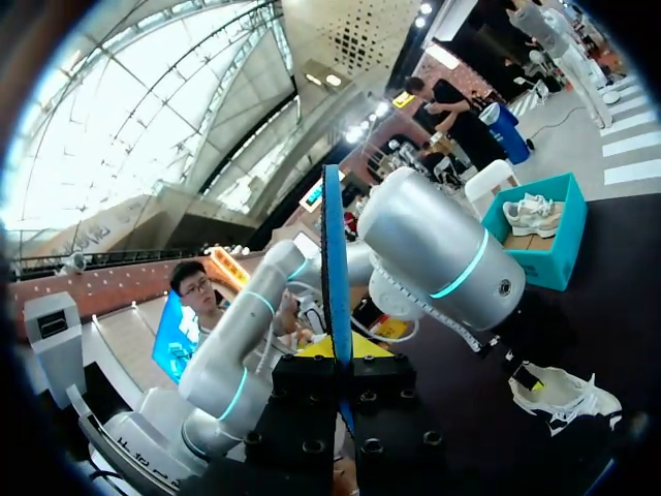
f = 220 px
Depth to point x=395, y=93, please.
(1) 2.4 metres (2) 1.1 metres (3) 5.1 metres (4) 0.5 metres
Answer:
3
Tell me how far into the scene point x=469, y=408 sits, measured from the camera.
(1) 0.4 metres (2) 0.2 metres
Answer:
1
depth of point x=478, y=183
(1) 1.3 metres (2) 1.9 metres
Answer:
1
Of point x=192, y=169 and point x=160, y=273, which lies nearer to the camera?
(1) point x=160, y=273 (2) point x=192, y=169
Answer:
1
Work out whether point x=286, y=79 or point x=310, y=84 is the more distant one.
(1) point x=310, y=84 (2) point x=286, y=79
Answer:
1
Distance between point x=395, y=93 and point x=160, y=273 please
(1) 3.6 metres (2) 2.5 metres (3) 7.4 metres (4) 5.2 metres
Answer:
3
